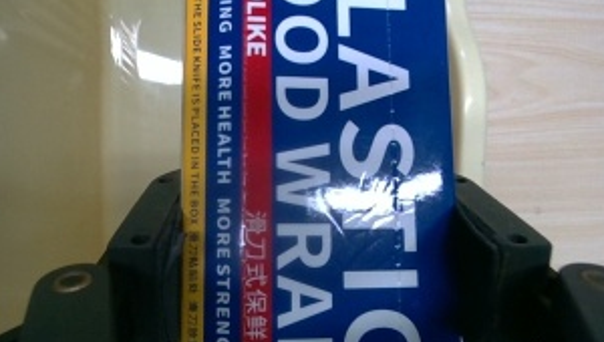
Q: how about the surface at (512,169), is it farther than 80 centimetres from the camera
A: No
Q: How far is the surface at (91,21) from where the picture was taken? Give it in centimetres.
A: About 24.4 centimetres
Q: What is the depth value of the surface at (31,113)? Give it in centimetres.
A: About 16.7 centimetres
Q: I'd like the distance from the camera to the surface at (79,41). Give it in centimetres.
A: About 22.5 centimetres
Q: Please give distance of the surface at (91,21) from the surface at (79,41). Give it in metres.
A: About 0.026 metres
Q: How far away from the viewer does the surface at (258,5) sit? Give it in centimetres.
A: About 8.8 centimetres
